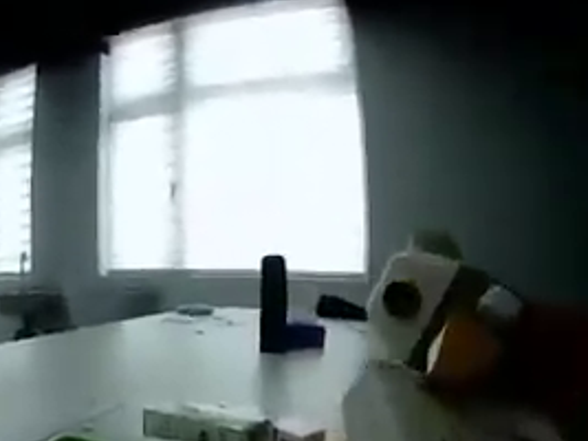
**Give me the difference in range between point (512, 78) and point (245, 323), the first being farther. Report lengths in feet.**
2.7 feet

**Need depth of point (357, 34) from the camera. Report lengths in feet.**
8.9 feet

**Say the depth of point (137, 296). Report lengths in feet.**
9.5 feet

**In the actual world, point (137, 296) is how far from point (512, 78), in feet?**
8.9 feet

**Distance of point (340, 197) from the lens, in feet?**
8.8 feet

**How far does point (197, 98) lie from the point of view of this shot, in feet?**
9.7 feet

**depth of point (124, 31)
Report lengths in feet.**
10.3 feet

**How long would a straight line from point (124, 31) to point (340, 197) be, in feet?**
6.5 feet

